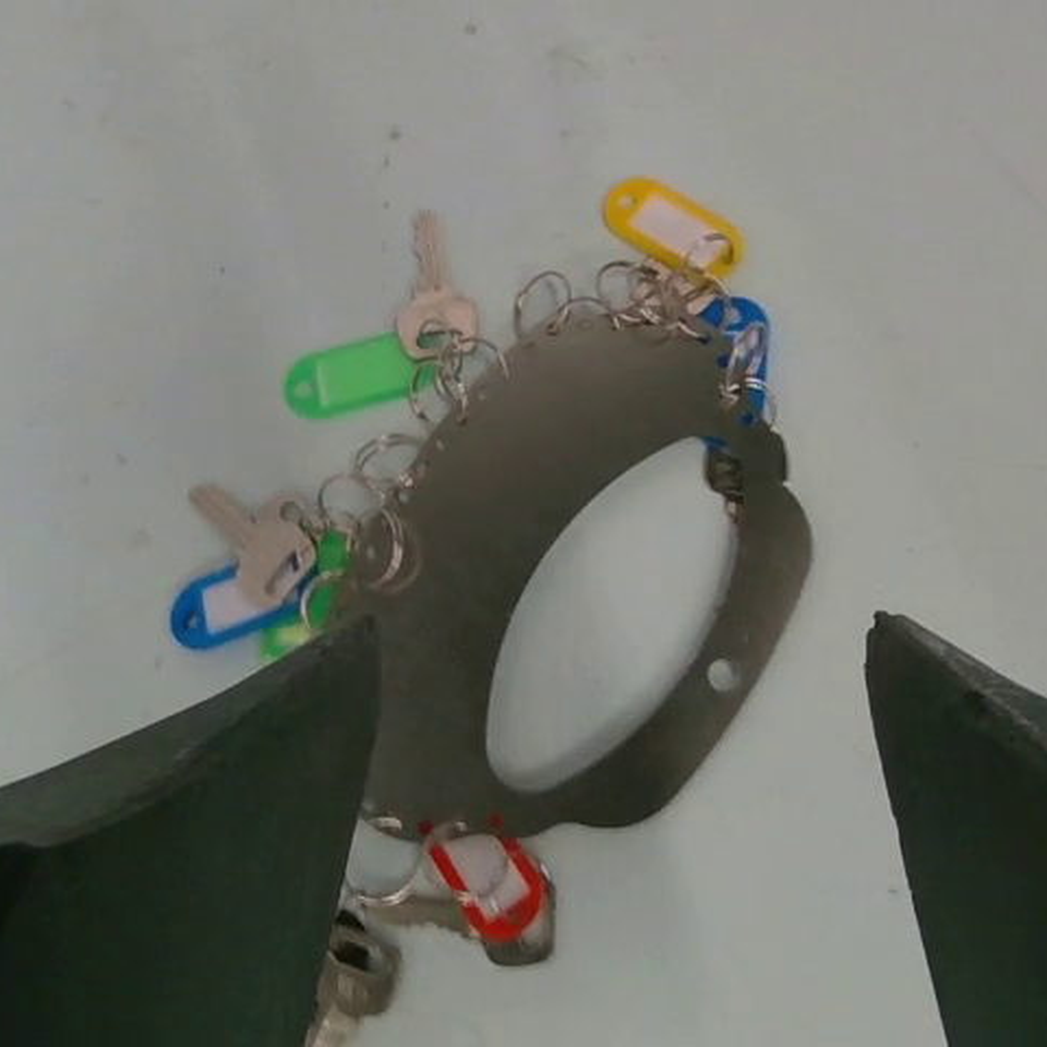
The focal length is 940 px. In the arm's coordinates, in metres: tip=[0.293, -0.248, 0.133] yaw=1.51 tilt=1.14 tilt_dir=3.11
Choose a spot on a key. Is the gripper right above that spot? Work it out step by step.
Key: at (443, 306)
Spot straight below the gripper: (651, 704)
Gap right in the picture ≈ -0.064 m
Gap up in the picture ≈ 0.124 m
Picture right, in the arm's axes = (cos(yaw), sin(yaw)) = (cos(1.51), sin(1.51)) = (0.061, 0.998)
Picture up, in the arm's axes = (-sin(yaw), cos(yaw)) = (-0.998, 0.061)
Move = gap right × picture right + gap up × picture up = -0.064 × (0.061, 0.998) + 0.124 × (-0.998, 0.061) = (-0.128, -0.056) m
Goal = tip + move = (0.293, -0.248) + (-0.128, -0.056) = (0.165, -0.304) m
Distance to move = √((-0.128)² + (-0.056)²) = 0.140 m
Lined up (within 0.02 m)? 0.140 ≥ 0.02, so no
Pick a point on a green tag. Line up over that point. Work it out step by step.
Green tag: at (352, 376)
Spot straight below the gripper: (651, 704)
Gap right in the picture ≈ -0.092 m
Gap up in the picture ≈ 0.102 m
Picture right, in the arm's axes = (cos(yaw), sin(yaw)) = (cos(1.51), sin(1.51)) = (0.061, 0.998)
Picture up, in the arm's axes = (-sin(yaw), cos(yaw)) = (-0.998, 0.061)
Move = gap right × picture right + gap up × picture up = -0.092 × (0.061, 0.998) + 0.102 × (-0.998, 0.061) = (-0.107, -0.086) m
Goal = tip + move = (0.293, -0.248) + (-0.107, -0.086) = (0.186, -0.334) m
Distance to move = √((-0.107)² + (-0.086)²) = 0.137 m
Already lined up (within 0.02 m)? 0.137 ≥ 0.02, so no
